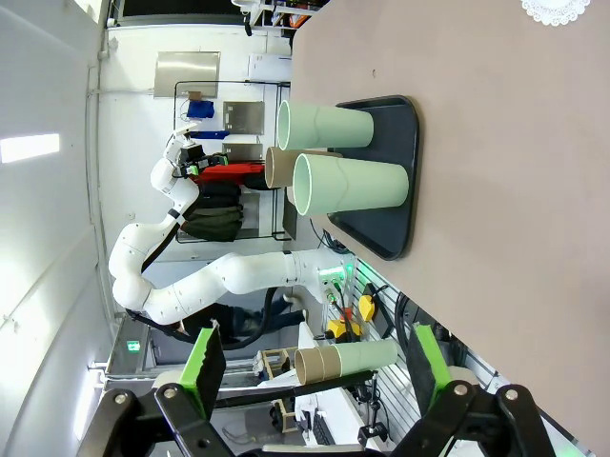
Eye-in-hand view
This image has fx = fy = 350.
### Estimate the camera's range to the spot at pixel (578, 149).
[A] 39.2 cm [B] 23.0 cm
[B]

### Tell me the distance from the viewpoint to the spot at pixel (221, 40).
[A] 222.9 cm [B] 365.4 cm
[B]

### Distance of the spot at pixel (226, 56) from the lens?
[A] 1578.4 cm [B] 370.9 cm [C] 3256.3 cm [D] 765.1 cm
[B]

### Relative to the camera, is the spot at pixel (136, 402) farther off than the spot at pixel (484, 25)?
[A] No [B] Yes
[A]

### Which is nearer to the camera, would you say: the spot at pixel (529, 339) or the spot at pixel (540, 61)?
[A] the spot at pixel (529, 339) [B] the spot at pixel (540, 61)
[B]

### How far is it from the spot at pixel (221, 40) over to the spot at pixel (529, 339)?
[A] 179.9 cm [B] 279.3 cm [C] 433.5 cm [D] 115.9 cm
[C]

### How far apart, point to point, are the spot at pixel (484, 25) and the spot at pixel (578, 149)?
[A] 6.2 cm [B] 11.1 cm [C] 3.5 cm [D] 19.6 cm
[D]

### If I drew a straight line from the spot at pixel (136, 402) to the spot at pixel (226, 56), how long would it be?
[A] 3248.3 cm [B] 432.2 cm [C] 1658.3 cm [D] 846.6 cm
[B]

